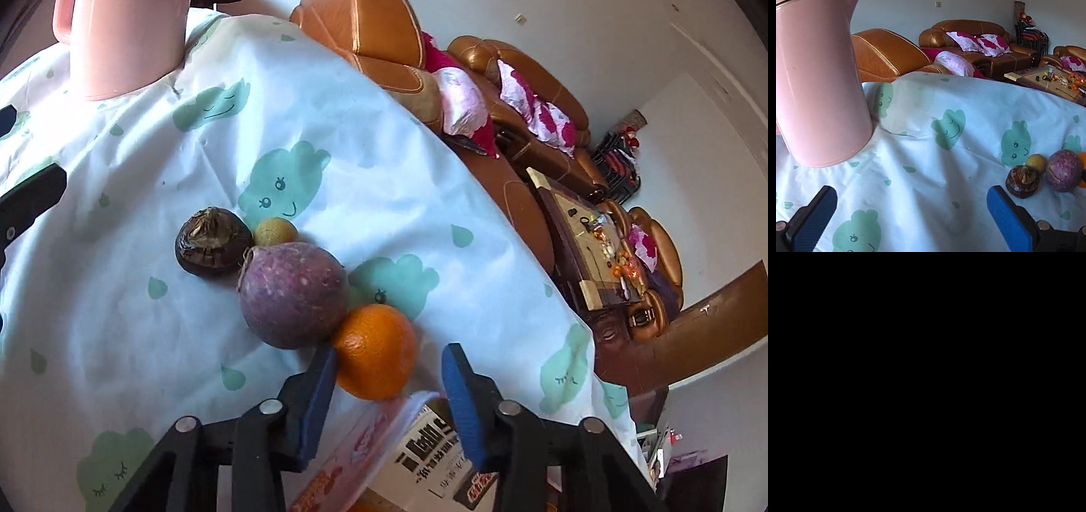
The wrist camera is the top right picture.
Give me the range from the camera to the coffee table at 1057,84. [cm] I'd estimate 141.7 centimetres.
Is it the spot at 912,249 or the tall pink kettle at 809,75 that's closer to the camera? I'd say the spot at 912,249.
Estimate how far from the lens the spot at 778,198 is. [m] Its depth is about 0.146 metres.
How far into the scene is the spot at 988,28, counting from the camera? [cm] The spot at 988,28 sits about 276.1 centimetres away.
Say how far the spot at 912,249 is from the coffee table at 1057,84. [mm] That's roughly 1868 millimetres.
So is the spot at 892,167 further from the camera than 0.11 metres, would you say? Yes
